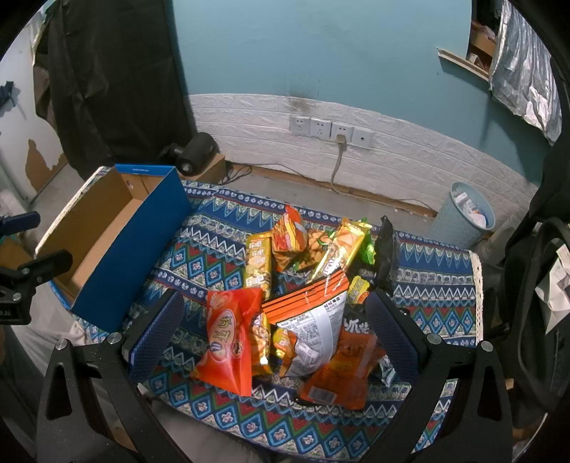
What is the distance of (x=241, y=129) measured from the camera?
0.927m

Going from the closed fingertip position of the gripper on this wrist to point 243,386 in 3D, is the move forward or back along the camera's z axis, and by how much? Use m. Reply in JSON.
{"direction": "forward", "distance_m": 0.073}

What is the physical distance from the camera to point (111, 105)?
0.510 meters

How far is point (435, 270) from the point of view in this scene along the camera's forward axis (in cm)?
32.9

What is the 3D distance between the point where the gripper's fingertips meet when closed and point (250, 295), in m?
0.165

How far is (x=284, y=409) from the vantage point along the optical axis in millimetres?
218

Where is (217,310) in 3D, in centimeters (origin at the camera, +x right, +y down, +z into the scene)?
(-7.8, 10.7, 27.3)

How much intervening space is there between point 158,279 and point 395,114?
33.72 inches

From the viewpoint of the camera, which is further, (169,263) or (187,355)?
(169,263)

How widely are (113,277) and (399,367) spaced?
0.355 meters

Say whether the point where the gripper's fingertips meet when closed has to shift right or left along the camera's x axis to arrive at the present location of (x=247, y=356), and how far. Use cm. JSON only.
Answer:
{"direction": "left", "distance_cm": 3.5}

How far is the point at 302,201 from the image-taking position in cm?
96.0

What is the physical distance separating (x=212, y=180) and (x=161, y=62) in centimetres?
62.1

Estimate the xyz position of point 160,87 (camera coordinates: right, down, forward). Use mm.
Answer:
(-477, -590, 676)

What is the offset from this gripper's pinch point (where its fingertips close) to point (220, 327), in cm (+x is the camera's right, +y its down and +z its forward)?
(-7.0, 8.3, 11.6)

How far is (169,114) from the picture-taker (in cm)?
79.4

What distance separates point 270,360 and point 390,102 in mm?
822

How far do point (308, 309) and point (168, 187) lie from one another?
313mm

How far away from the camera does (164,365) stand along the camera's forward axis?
0.247m

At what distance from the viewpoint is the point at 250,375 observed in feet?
0.695

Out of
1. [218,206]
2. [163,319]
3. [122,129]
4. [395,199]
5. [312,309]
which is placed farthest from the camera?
[395,199]

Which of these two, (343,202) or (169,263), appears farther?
(343,202)

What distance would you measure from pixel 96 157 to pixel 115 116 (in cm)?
18.0

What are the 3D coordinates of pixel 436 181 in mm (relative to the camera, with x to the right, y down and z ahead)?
(683, -210, 741)

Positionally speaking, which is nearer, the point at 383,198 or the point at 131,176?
the point at 131,176

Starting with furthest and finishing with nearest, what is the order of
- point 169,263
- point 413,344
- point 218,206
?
point 218,206 → point 169,263 → point 413,344

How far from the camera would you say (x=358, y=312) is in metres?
0.229
